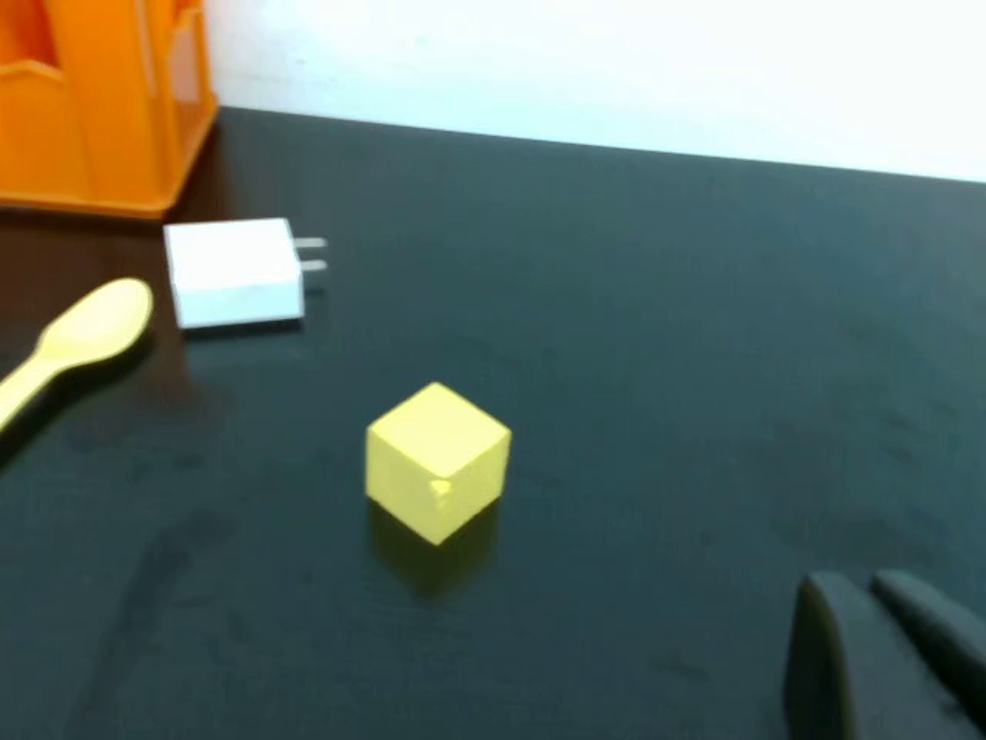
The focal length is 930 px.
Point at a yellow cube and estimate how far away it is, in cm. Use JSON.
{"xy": [436, 450], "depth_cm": 33.3}
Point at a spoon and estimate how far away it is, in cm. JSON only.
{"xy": [103, 324], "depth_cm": 39.7}
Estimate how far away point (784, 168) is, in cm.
62.3
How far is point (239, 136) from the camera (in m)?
0.56
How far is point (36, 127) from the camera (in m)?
0.44
